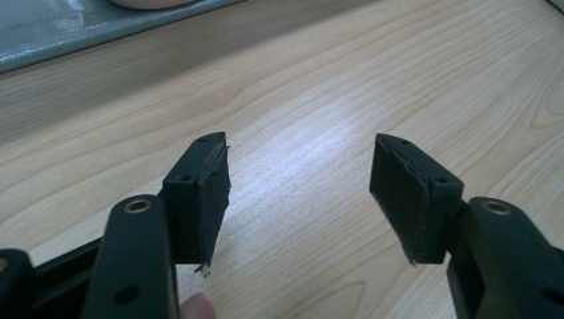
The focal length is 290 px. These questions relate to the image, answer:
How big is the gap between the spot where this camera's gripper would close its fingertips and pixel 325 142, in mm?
68

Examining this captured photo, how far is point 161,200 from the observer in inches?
3.02

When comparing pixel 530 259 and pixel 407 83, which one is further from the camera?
pixel 407 83

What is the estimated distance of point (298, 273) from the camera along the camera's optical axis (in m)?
0.136

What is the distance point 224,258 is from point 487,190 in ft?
0.532

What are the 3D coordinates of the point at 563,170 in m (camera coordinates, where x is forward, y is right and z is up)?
(0.195, 0.191, -0.008)

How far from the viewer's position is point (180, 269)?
12.8cm

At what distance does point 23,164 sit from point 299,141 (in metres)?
0.139

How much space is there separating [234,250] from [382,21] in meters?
0.214

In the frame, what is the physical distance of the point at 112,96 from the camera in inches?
6.37

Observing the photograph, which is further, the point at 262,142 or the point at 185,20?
the point at 185,20

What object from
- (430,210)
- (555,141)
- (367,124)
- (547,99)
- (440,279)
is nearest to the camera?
(430,210)

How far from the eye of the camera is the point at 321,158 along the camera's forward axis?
167 mm

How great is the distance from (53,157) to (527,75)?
0.339m

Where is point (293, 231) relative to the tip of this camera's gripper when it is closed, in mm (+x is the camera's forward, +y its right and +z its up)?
(37, 1, -41)

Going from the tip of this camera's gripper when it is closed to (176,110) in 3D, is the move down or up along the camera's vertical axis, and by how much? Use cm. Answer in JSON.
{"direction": "up", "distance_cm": 2.3}

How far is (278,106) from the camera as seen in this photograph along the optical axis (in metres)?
0.179

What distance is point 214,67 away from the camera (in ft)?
0.604

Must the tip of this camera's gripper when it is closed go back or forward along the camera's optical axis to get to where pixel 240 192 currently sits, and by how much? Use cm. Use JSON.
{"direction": "forward", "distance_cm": 4.2}

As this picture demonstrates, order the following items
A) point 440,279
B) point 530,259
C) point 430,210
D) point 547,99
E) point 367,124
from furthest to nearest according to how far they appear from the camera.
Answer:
1. point 547,99
2. point 367,124
3. point 440,279
4. point 430,210
5. point 530,259

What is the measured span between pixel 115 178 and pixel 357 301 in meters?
0.131

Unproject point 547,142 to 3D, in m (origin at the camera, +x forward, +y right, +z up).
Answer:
(0.205, 0.190, 0.012)

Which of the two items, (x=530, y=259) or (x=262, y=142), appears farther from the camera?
(x=262, y=142)

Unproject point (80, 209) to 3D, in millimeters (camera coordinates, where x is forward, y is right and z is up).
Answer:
(132, -93, -23)

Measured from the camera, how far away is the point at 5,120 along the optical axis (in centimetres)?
14.5

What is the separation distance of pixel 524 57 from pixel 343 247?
0.247m

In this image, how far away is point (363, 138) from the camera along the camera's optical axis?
17.9 centimetres
